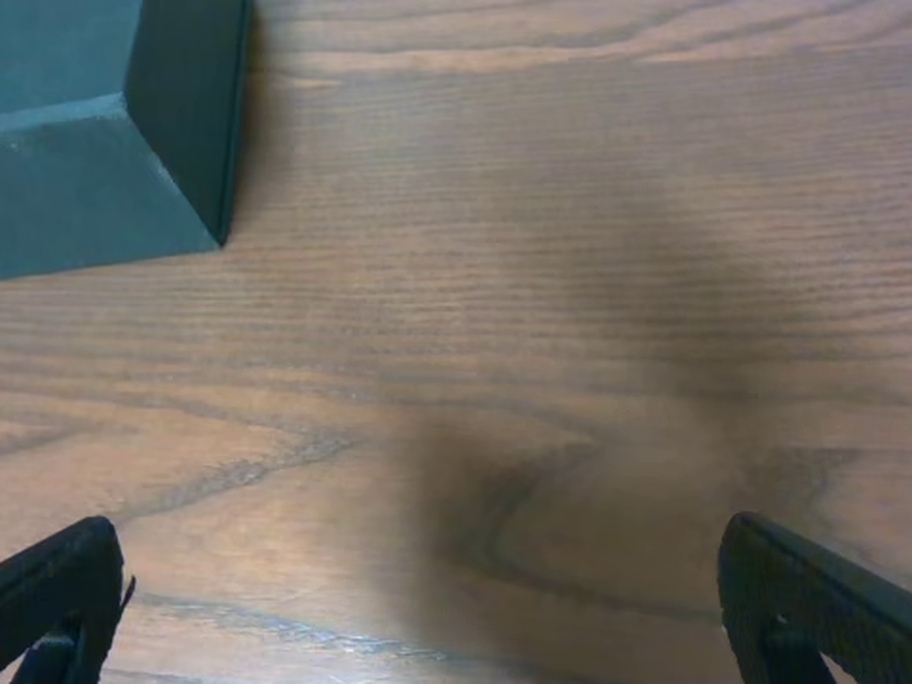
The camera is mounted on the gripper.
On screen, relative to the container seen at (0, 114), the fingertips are lower.
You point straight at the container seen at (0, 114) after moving 0.13 m left and 0.06 m up.
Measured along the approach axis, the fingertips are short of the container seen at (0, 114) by 0.14 m.
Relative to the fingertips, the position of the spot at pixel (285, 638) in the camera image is lower.
